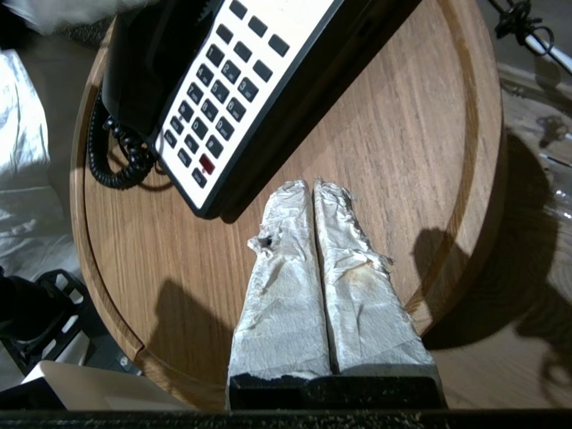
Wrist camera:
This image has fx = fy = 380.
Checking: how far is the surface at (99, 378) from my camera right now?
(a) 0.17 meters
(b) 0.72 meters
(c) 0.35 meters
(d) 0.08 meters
c
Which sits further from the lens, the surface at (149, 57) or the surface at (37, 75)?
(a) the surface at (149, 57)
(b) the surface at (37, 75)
b
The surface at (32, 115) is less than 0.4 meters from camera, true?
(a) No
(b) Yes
a
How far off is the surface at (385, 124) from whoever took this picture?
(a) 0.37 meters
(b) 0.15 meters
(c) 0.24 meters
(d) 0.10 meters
c
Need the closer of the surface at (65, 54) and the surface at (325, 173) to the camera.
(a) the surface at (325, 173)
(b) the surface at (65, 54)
a
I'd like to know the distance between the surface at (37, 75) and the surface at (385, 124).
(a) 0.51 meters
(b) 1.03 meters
a
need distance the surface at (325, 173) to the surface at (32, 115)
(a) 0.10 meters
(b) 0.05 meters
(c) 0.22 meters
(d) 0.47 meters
d
